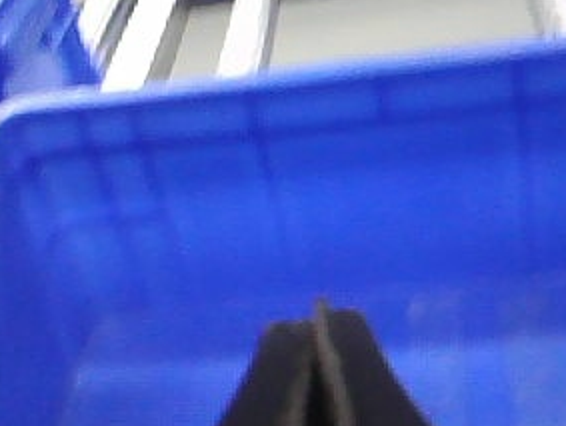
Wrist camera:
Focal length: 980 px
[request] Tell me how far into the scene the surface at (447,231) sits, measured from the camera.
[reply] Its depth is about 55.8 centimeters.
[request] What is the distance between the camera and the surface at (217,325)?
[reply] That's 60.0 centimeters.
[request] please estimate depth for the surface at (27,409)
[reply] Estimated at 52.4 centimeters.
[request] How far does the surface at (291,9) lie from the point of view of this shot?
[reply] Maybe 109.6 centimeters.
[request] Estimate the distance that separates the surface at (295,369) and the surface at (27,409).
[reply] I get 45.3 centimeters.
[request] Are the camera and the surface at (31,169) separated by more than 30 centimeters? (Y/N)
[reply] Y
